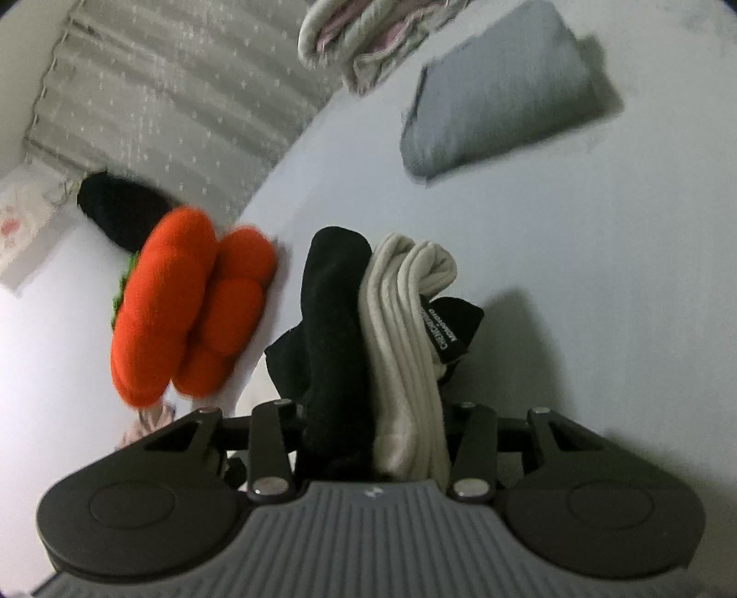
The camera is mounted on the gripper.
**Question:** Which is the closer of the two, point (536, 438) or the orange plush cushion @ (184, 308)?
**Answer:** point (536, 438)

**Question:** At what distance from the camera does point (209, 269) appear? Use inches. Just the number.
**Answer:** 19.6

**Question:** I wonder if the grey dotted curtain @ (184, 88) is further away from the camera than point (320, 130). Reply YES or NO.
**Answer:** YES

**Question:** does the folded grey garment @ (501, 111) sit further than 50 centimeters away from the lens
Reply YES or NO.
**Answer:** NO

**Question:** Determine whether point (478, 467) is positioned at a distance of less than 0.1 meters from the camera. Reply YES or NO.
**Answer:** YES

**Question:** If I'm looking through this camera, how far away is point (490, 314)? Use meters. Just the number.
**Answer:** 0.194

